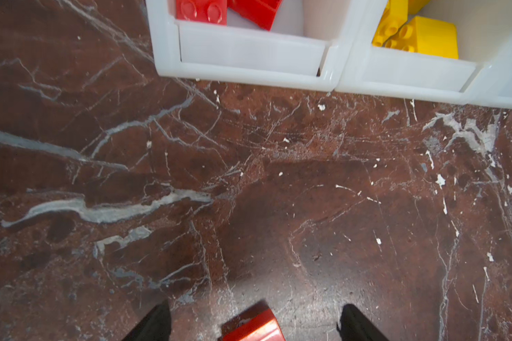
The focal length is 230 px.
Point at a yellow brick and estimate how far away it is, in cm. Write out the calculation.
Location: (428, 37)
Opposite edges: (398, 31), (456, 40)
Size in pixels = sqrt((456 - 398)^2 + (40 - 31)^2) = 59 px
True size: about 4.6 cm
Depth = focal length * true size / size in pixels = 230 * 4.6 / 59 = 17.9 cm
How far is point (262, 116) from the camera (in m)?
0.18
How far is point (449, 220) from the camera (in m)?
0.21
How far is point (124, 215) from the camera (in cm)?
15.7
